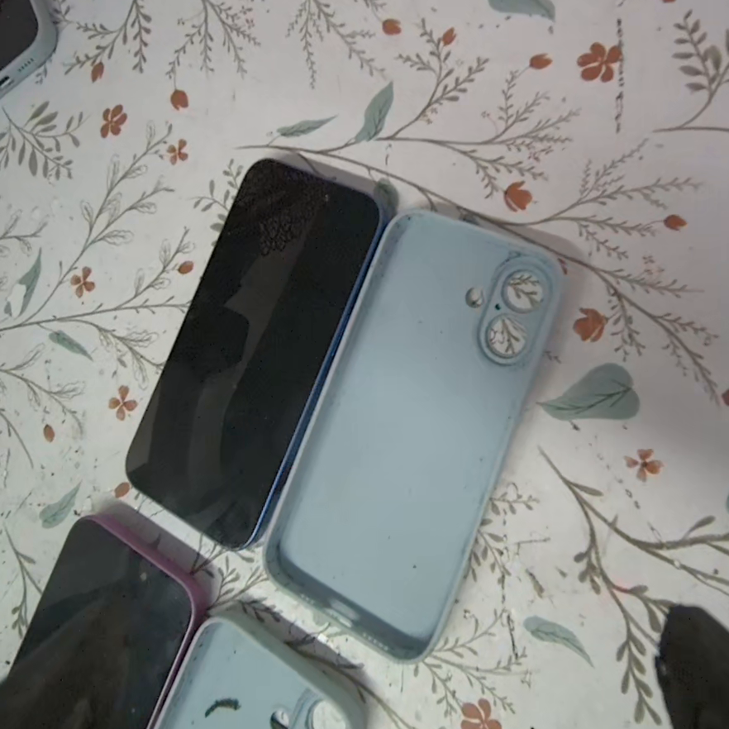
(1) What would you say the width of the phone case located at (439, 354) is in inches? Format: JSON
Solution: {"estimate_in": 3.0}
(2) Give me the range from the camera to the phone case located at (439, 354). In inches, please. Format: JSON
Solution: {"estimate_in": 8.7}
